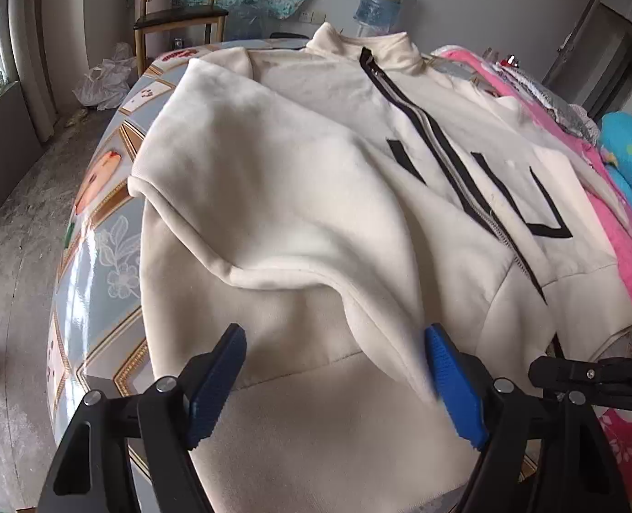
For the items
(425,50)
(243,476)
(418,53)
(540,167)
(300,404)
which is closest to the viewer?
(243,476)

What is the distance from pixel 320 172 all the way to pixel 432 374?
13.8 centimetres

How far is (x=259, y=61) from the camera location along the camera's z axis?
30.2 centimetres

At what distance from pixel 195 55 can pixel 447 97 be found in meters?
0.401

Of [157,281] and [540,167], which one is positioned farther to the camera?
[540,167]

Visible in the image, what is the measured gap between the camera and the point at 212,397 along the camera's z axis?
0.078m

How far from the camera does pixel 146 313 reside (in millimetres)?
113

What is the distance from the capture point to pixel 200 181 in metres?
0.151

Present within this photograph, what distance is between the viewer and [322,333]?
132 millimetres

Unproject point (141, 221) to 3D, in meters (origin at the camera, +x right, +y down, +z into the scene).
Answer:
(-0.112, -0.022, 0.154)

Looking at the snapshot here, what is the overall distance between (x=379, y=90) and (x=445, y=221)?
0.248 meters

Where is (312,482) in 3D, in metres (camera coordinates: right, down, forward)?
(-0.003, 0.096, 0.091)

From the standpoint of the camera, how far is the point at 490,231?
19.7 centimetres

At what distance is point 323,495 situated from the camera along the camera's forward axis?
0.088 meters

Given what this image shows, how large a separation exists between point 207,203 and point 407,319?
119 millimetres

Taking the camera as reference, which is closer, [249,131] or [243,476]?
[243,476]

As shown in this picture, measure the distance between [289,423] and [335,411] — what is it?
0.84 inches

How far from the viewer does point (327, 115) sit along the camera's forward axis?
25.2cm

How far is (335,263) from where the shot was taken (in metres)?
0.127

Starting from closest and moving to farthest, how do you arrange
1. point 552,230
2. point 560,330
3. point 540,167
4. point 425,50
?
point 560,330 < point 552,230 < point 540,167 < point 425,50

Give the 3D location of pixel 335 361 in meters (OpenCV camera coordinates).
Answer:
(0.009, 0.049, 0.124)

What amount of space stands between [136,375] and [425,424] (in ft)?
0.471
